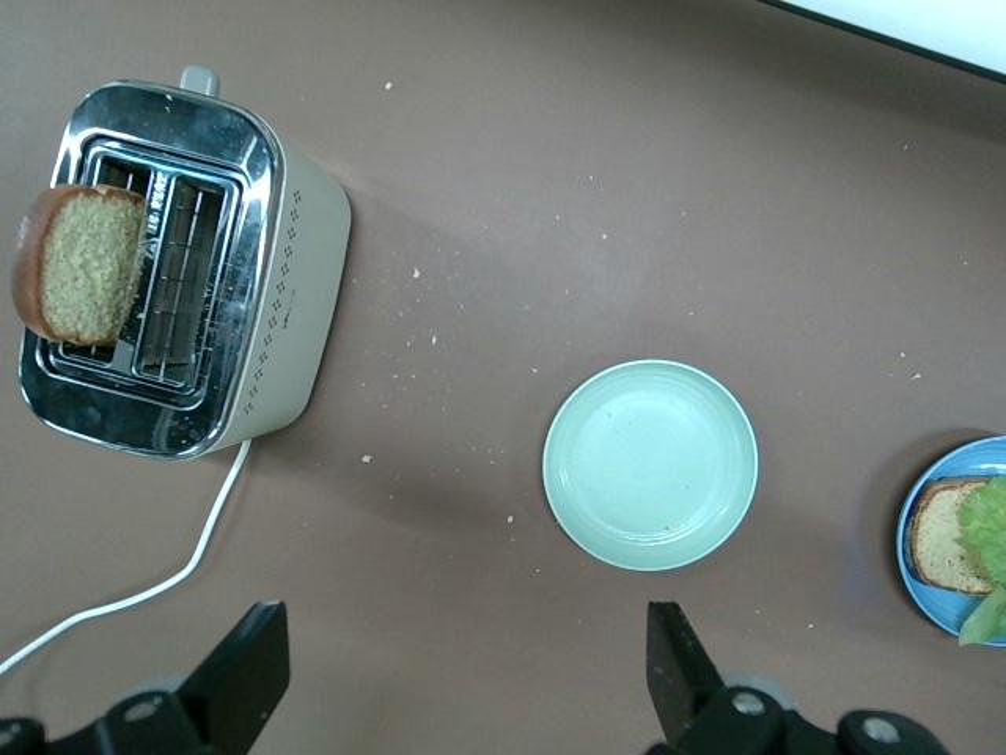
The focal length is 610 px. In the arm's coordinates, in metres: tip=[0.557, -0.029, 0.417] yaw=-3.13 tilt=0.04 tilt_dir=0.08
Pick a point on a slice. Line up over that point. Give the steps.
Slice: at (74, 282)
Where the gripper would land: (517, 408)
Offset right in the image: about -0.274 m
Offset up in the image: about 0.113 m
Image right, in the arm's axes = (cos(yaw), sin(yaw)) = (cos(-3.13), sin(-3.13)) = (-1.000, -0.012)
Image up, in the arm's axes = (-sin(yaw), cos(yaw)) = (0.012, -1.000)
Move = offset right * image right + offset up * image up = -0.274 * (-1.000, -0.012) + 0.113 * (0.012, -1.000) = (0.275, -0.110) m
New position = tip + move = (0.557, -0.029) + (0.275, -0.110) = (0.832, -0.139) m
Distance to move = sqrt(0.275^2 + (-0.110)^2) = 0.296 m
Lined up to begin with (within 0.02 m)? 0.296 >= 0.02, so no
